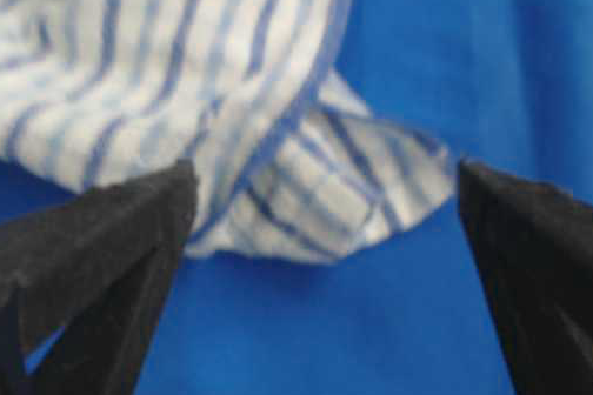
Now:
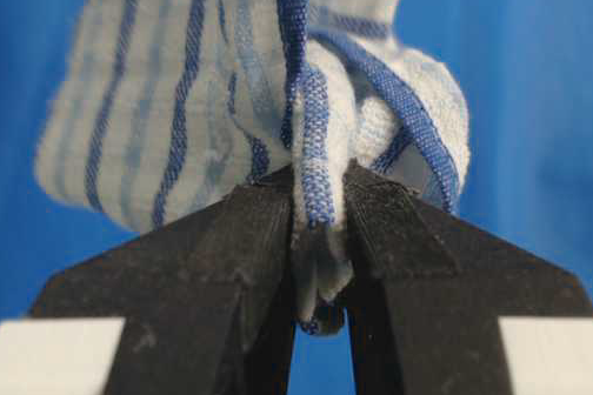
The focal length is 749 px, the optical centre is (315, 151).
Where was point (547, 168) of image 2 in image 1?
out of view
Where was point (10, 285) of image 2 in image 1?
out of view
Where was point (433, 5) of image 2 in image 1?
out of view
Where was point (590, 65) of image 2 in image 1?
out of view
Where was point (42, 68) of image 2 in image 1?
out of view
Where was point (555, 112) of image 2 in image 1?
out of view
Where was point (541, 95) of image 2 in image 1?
out of view
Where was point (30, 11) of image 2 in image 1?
out of view
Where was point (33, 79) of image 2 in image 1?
out of view
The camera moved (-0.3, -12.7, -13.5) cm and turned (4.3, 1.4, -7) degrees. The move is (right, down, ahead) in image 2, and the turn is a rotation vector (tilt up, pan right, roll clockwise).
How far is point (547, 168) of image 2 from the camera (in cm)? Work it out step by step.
Same point in image 1: out of view, so can't triangulate
Estimated depth ≈ 48.1 cm
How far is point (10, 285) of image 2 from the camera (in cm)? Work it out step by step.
Same point in image 1: out of view, so can't triangulate
Estimated depth ≈ 40.4 cm
